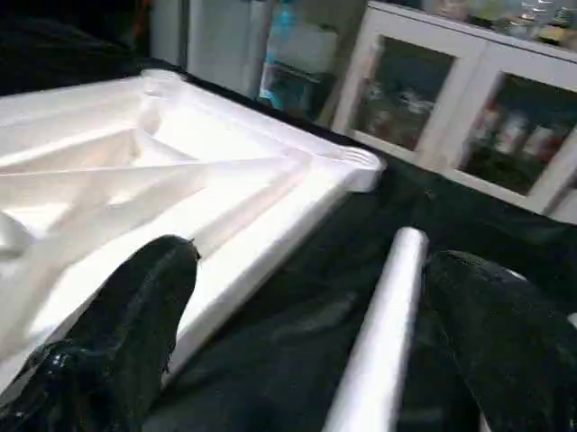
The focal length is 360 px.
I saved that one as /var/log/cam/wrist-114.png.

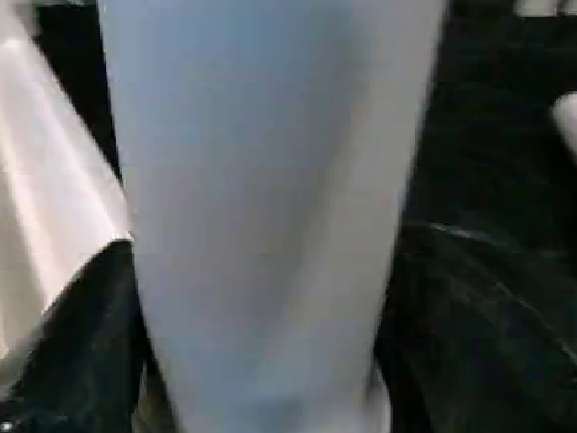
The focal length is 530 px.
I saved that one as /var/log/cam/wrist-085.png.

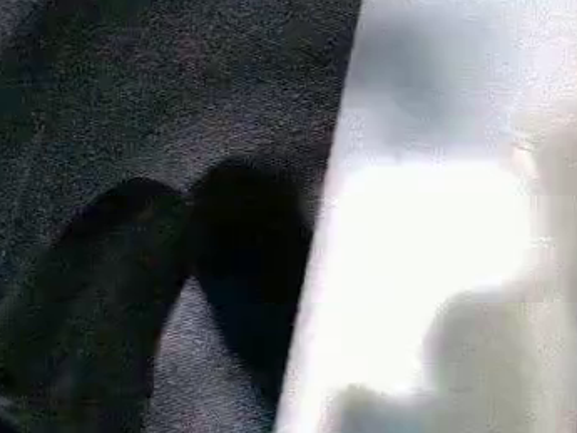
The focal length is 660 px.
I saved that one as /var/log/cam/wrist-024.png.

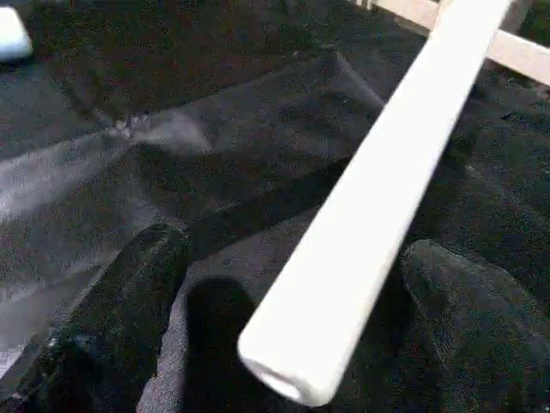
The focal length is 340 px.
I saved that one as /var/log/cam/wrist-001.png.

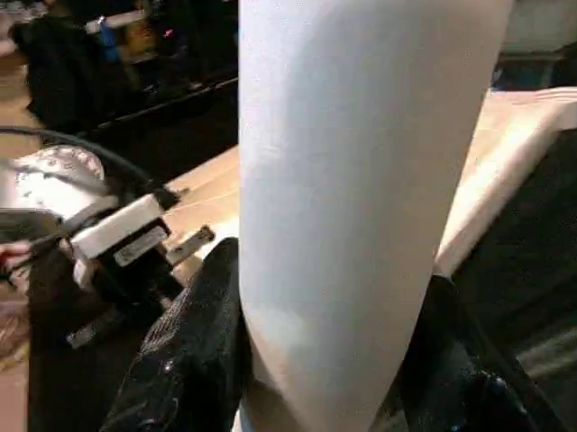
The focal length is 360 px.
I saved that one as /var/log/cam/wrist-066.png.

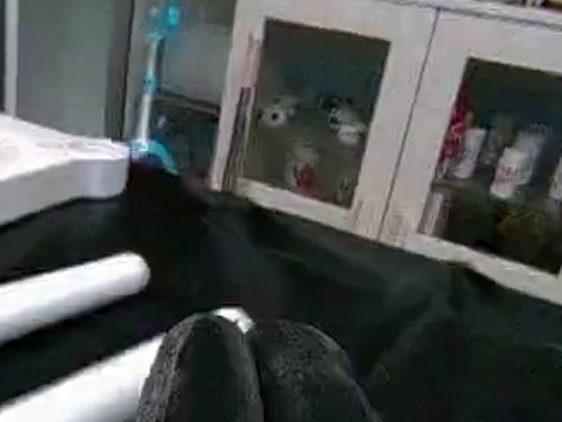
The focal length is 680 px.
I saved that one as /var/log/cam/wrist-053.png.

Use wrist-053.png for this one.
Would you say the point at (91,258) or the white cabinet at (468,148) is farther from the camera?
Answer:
the white cabinet at (468,148)
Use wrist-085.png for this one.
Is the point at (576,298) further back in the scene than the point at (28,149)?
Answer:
no
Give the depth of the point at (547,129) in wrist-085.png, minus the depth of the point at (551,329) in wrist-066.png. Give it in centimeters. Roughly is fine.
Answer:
11 cm
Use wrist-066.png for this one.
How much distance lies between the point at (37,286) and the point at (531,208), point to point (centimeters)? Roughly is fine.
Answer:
44 cm
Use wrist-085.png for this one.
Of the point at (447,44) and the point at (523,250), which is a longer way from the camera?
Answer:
the point at (447,44)
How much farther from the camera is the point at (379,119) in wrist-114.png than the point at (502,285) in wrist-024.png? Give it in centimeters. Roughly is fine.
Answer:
115 cm
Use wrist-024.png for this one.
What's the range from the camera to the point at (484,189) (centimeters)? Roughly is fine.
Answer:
8 cm
